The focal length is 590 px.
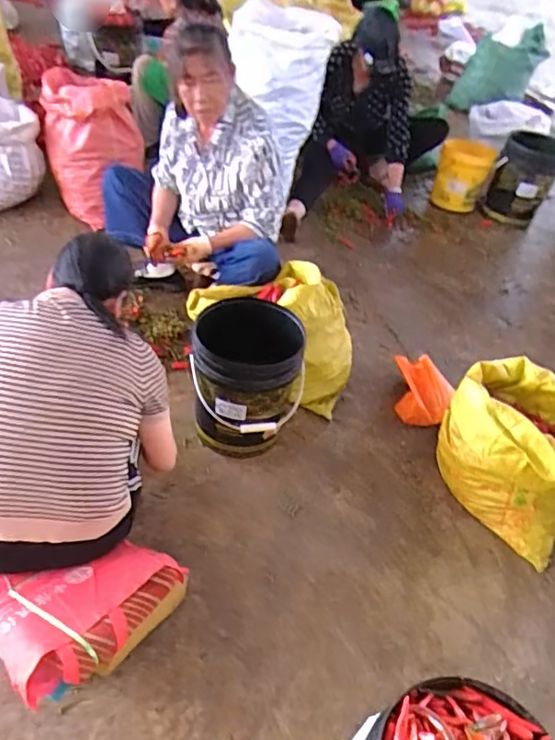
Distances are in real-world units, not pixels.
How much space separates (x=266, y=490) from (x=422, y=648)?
0.57 metres

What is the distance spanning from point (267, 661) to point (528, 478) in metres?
0.76

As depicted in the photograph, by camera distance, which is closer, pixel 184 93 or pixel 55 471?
pixel 55 471

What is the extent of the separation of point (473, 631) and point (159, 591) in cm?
76.0

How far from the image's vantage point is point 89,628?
1.04m

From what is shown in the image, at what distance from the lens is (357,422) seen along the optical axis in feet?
6.11

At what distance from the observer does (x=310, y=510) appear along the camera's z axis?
1.59 meters

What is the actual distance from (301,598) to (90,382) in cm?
72.2

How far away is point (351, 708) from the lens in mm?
1193

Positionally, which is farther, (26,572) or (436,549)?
(436,549)

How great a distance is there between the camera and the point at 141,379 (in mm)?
1210

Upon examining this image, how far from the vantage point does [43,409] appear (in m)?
1.18

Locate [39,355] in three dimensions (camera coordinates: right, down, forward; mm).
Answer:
(-475, -25, 1159)

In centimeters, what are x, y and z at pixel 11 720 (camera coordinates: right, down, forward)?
(-52.8, 69.5, 107.1)

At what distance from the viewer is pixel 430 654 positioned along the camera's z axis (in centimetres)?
130.6

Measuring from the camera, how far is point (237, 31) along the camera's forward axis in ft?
7.67

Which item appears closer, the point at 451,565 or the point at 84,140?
the point at 451,565

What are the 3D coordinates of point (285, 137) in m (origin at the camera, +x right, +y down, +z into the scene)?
(0.024, -0.853, 2.302)

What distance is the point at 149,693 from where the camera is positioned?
115.2 cm

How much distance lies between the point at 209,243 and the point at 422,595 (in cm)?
120.4

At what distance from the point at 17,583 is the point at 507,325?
1.92m

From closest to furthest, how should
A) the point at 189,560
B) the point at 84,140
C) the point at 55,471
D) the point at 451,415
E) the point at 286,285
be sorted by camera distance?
the point at 55,471 < the point at 189,560 < the point at 451,415 < the point at 286,285 < the point at 84,140

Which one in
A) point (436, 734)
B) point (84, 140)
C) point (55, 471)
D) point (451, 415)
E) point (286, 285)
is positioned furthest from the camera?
point (84, 140)
